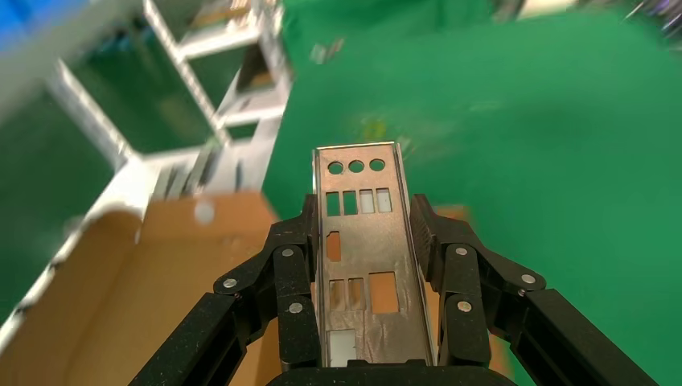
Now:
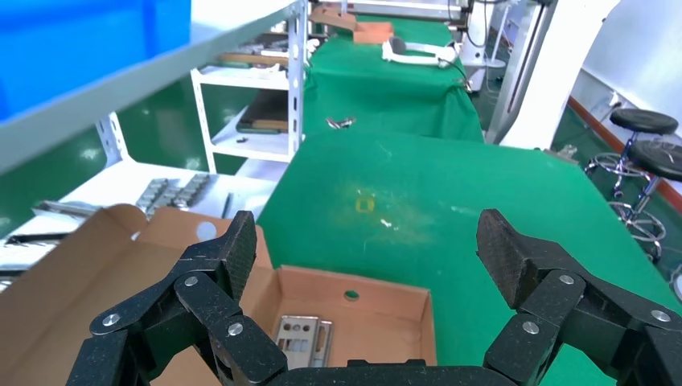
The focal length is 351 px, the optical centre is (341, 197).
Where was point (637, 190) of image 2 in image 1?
out of view
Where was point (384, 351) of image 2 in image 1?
hidden
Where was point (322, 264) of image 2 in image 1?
hidden
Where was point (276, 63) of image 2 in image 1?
[248, 10]
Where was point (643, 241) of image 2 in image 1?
out of view
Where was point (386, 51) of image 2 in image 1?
out of view
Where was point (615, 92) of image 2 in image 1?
out of view
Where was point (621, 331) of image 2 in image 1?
on the gripper
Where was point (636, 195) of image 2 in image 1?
out of view
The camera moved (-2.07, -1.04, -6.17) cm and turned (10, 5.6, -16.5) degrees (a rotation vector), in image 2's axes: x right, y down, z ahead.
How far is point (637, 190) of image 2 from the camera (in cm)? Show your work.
Same point in image 1: out of view, so can't triangulate
Depth by eye ≈ 215.0 cm
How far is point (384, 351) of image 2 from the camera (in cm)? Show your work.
Same point in image 1: hidden, so can't triangulate
Depth by eye ≈ 37.9 cm
